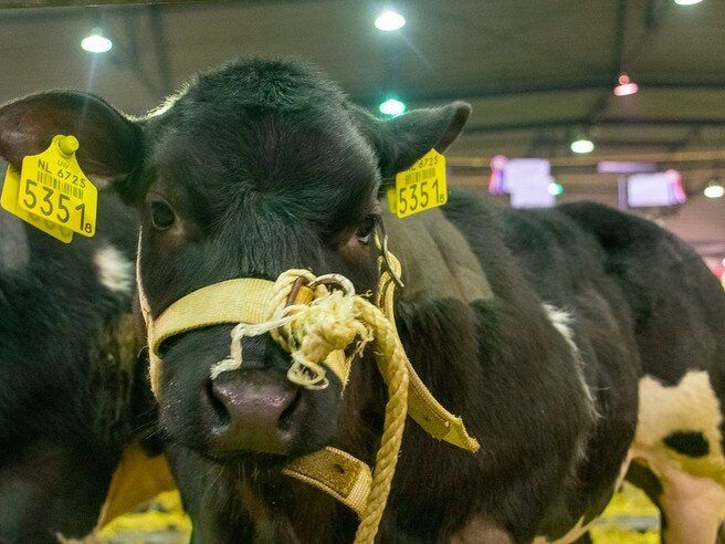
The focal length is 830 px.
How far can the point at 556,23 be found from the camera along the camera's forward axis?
24.4 ft

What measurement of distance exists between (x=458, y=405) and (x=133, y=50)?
6.42 metres

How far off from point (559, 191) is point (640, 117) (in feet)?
7.26

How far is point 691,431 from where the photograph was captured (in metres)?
3.30

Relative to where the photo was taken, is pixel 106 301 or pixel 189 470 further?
pixel 106 301

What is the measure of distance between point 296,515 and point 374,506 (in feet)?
0.85

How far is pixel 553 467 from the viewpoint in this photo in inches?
87.2

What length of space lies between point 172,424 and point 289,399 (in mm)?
264

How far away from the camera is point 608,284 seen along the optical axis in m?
3.17

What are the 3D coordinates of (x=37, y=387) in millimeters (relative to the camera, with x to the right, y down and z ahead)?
(-905, 321, 2298)

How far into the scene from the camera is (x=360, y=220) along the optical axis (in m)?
1.74

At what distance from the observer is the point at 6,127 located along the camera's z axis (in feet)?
6.35

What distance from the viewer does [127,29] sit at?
751cm

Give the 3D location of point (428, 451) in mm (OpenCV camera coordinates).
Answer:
(156, 425, 1955)

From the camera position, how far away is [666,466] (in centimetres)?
341

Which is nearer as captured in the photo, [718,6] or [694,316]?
[694,316]

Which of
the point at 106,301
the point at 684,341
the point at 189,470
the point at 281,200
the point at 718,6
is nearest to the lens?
the point at 281,200

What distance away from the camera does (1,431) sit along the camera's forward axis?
2259mm

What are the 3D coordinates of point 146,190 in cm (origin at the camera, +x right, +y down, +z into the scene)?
(-49, -18, 186)

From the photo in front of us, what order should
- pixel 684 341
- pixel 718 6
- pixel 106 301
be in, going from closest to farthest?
pixel 106 301
pixel 684 341
pixel 718 6

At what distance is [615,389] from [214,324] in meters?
1.73

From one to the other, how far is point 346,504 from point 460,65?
7463mm

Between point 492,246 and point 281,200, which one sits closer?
point 281,200
